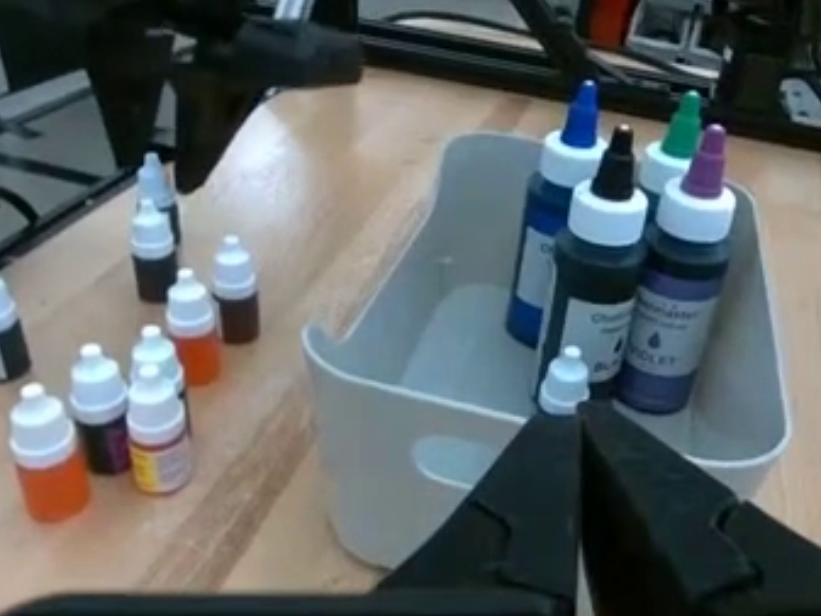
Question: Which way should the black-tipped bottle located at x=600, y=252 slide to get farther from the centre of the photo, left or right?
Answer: Right

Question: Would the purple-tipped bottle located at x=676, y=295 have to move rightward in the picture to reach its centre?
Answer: No

